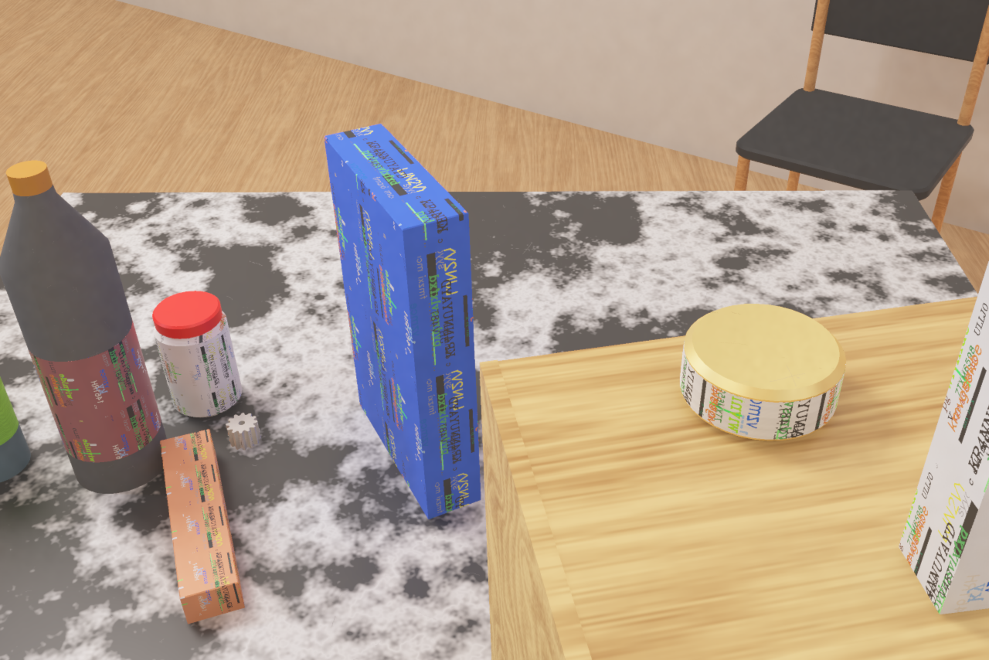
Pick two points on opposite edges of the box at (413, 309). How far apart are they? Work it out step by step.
True size ≈ 33.5 cm
Edges: (390, 133), (441, 514)
Size in pixels = √((441 - 390)² + (514 - 133)²) = 384 px
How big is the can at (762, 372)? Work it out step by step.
True size ≈ 8.1 cm
Edges: (682, 359), (841, 385)
Size in pixels = √((841 - 682)² + (385 - 359)²) = 161 px
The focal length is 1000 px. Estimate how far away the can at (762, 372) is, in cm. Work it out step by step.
Distance = focal length × true size / size in pixels = 1000 × 8.1 / 161 = 50.3 cm
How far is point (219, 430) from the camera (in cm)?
99.3
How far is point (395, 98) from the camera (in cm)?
371.4
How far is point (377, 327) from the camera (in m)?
0.860
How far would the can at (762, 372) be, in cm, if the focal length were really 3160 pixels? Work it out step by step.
Distance = focal length × true size / size in pixels = 3160 × 8.1 / 161 = 159.0 cm
